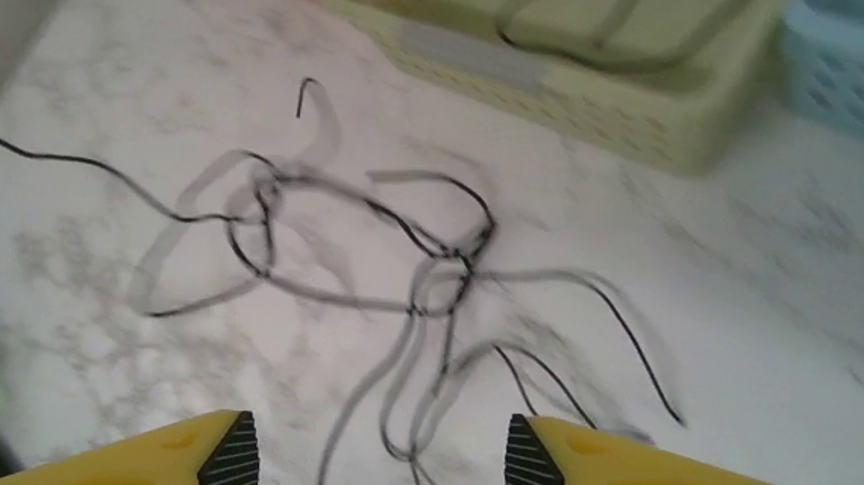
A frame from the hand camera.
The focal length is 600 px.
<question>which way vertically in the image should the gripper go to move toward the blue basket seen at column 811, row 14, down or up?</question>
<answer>Up</answer>
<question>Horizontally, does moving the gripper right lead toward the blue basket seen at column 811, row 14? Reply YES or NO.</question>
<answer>YES</answer>
